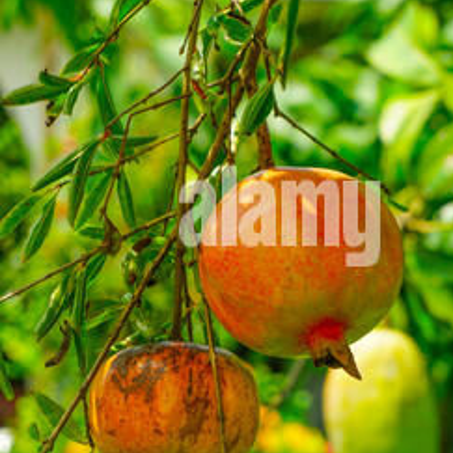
**What's the depth to the narrow elongated leaf at (291, 21) (cm)?**
I'd say 74.7 cm.

**So how far away from us is the orange pomegranate at (301, 263) in this picture (cm)?**
Somewhere near 64.5 cm.

**how wide the orange pomegranate at (301, 263) is (cm)?**
Something like 7.8 cm.

